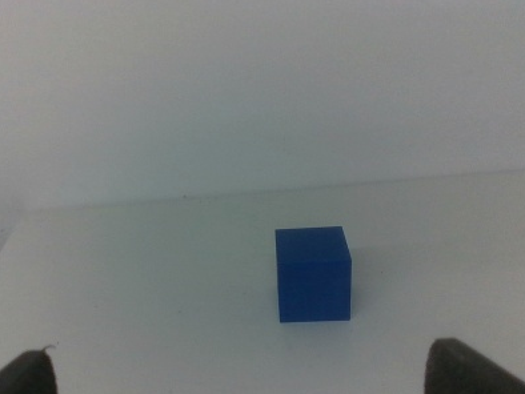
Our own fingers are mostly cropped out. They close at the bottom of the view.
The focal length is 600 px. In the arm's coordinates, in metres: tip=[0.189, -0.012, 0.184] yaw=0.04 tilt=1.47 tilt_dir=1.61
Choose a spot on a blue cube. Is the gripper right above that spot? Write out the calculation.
Blue cube: pixel (313, 276)
Going straight down, the gripper lands: below the image
Error right in the image ≈ 0.052 m
Error up in the image ≈ 0.253 m
Image right, in the arm's axes = (cos(yaw), sin(yaw)) = (cos(0.04), sin(0.04)) = (0.999, 0.040)
Image up, in the arm's axes = (-sin(yaw), cos(yaw)) = (-0.040, 0.999)
Move = error right × image right + error up × image up = 0.052 × (0.999, 0.040) + 0.253 × (-0.040, 0.999) = (0.042, 0.255) m
Goal = tip + move = (0.189, -0.012) + (0.042, 0.255) = (0.231, 0.243) m
Length of the move = √(0.042² + 0.255²) = 0.258 m
Lined up (within 0.02 m)? 0.258 ≥ 0.02, so no
